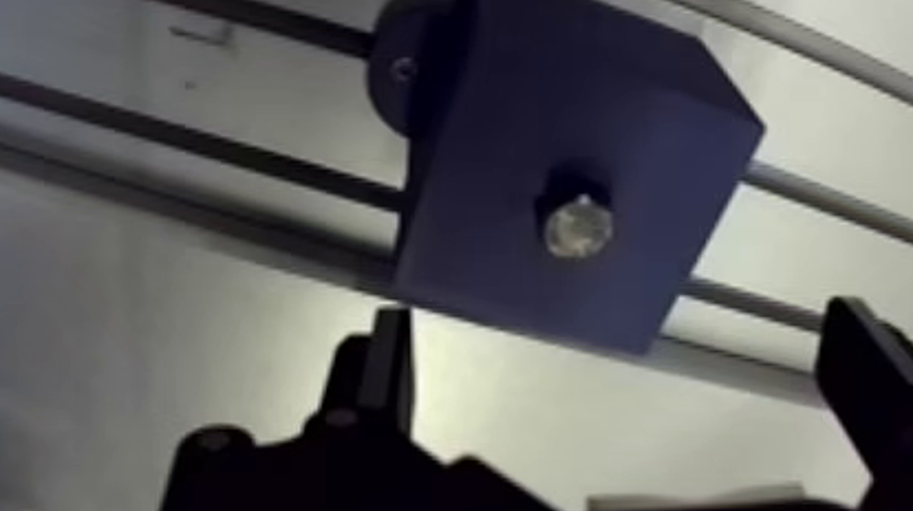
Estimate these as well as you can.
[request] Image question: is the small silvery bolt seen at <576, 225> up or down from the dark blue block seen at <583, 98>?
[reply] down
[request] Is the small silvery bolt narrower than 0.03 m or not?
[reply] Yes.
